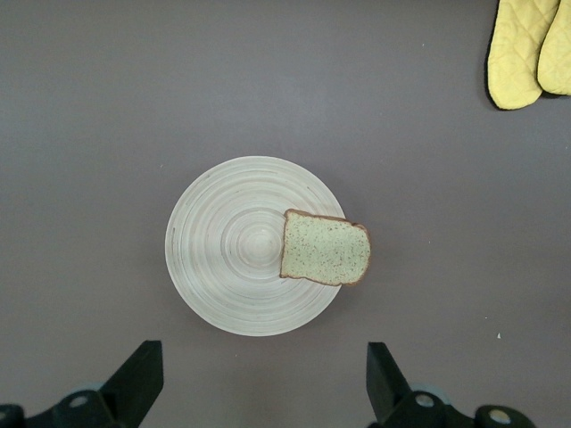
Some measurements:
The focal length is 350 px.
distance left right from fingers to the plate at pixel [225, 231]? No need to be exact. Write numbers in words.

Left ninety-five millimetres.

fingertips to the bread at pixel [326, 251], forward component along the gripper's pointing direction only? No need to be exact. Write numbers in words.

Three hundred eighty-five millimetres.

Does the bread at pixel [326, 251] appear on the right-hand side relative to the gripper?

Yes.

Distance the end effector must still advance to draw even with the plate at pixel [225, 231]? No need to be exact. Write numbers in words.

Four hundred fifteen millimetres.

